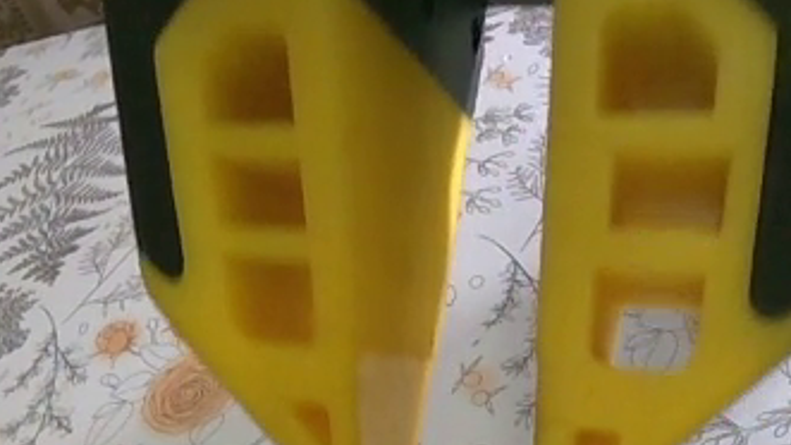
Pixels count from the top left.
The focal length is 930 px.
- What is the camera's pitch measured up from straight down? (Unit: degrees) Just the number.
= 53
